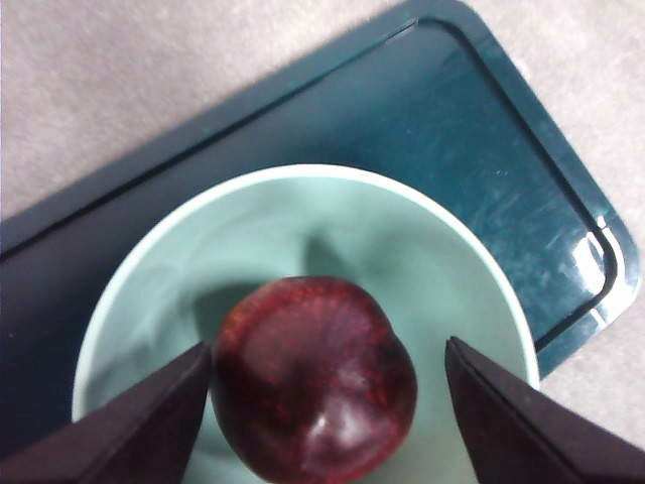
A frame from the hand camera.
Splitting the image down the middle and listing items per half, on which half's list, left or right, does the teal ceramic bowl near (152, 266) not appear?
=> right
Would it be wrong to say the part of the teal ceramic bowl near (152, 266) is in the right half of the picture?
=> yes
